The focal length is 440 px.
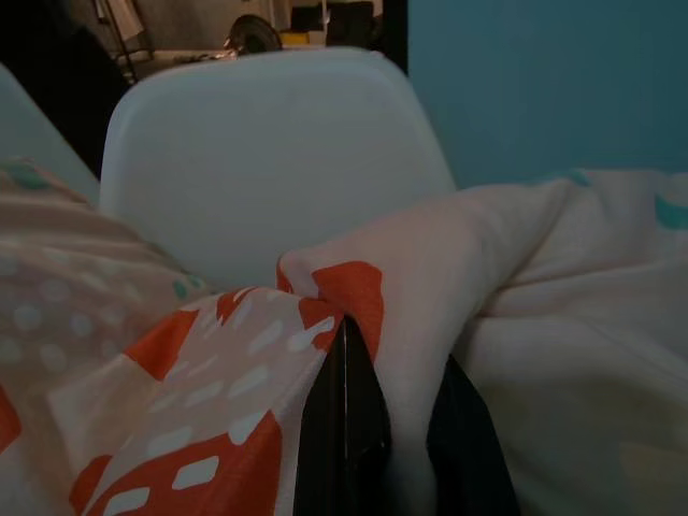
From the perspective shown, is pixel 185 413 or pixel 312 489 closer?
pixel 312 489

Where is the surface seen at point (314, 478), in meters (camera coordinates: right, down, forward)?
(-0.005, 0.034, 0.067)

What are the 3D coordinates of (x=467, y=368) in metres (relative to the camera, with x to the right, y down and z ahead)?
(0.029, 0.027, 0.102)

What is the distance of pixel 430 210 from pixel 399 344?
0.046 m

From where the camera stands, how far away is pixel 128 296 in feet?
0.772

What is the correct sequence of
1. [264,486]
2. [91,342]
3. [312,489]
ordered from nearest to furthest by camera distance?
1. [312,489]
2. [264,486]
3. [91,342]

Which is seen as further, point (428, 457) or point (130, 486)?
point (130, 486)

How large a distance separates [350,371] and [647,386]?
0.064 metres

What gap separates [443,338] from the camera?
0.083 m

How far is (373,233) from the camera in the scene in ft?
0.396

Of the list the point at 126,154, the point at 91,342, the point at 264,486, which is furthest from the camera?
the point at 126,154

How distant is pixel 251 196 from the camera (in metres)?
0.387

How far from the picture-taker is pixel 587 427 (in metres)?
0.094

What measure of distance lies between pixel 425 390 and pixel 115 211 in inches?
14.35

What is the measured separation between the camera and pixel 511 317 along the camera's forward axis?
108 mm

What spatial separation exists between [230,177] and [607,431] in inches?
13.51

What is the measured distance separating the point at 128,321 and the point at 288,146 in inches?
8.31

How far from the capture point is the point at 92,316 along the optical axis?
0.686ft

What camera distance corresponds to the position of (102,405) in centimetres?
17.9

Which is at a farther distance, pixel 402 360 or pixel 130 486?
pixel 130 486

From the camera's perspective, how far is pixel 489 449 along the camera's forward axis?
68 millimetres

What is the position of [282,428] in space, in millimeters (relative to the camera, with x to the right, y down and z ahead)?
(-13, 37, 92)
